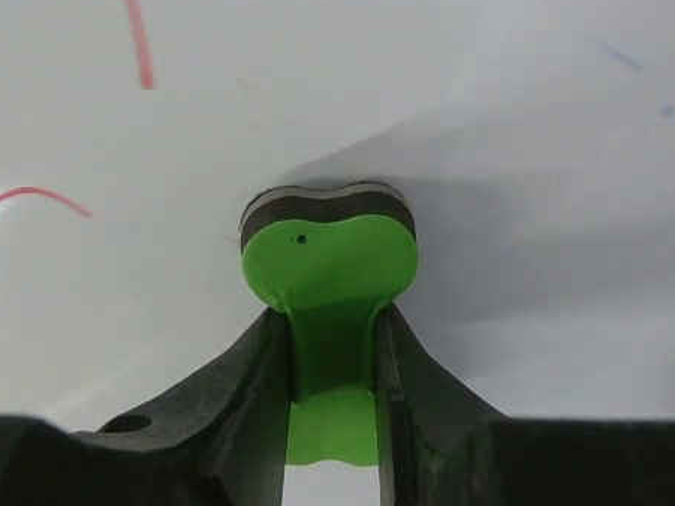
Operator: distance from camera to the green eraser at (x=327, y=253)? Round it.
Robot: 0.12 m.
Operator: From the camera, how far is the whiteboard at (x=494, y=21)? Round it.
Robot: 0.11 m.
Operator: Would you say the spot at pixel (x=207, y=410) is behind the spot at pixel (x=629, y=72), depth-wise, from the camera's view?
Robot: No.
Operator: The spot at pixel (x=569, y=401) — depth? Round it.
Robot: 0.16 m.
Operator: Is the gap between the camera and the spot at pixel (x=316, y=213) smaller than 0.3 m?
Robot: Yes.
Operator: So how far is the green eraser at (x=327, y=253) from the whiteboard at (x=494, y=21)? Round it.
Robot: 0.06 m.
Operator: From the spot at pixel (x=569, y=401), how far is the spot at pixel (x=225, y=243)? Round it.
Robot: 0.10 m.
